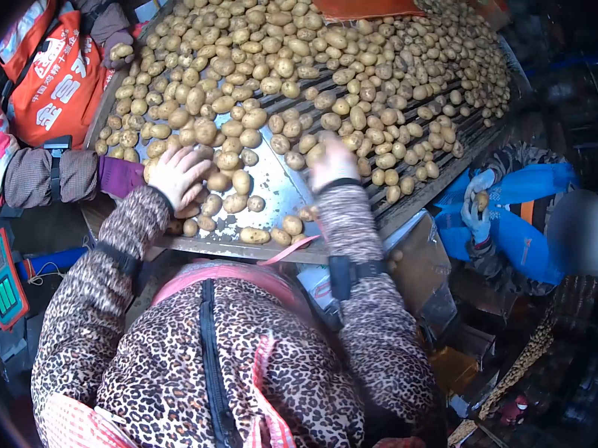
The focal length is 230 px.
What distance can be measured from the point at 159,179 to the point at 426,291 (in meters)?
0.764

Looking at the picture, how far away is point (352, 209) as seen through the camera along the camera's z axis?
1.184 ft

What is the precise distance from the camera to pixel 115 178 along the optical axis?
343mm

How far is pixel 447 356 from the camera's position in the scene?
1.168m

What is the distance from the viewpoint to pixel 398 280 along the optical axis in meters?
0.759

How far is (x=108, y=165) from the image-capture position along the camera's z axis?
326 millimetres

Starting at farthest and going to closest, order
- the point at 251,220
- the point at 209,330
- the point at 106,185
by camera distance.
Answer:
1. the point at 251,220
2. the point at 106,185
3. the point at 209,330

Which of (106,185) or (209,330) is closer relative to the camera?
(209,330)

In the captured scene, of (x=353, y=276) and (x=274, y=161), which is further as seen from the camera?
(x=274, y=161)

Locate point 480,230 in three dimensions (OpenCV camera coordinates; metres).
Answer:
(0.518, 0.015, 0.507)

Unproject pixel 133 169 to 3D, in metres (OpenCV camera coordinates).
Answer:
(-0.343, -0.114, 0.378)

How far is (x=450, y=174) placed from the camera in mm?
577

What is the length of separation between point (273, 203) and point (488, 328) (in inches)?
76.07

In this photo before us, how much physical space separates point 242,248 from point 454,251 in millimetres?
772

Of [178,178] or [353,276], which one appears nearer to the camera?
[353,276]

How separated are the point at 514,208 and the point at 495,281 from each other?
258 mm

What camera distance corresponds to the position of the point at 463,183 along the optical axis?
2.122 feet

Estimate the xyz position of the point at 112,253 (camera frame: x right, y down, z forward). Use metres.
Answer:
(-0.272, 0.041, 0.253)

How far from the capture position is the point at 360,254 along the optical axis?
13.65 inches

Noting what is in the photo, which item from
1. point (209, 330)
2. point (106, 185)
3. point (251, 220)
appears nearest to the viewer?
point (209, 330)

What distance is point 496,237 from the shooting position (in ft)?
1.628

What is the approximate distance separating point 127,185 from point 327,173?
400mm

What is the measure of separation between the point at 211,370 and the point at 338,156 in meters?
0.361
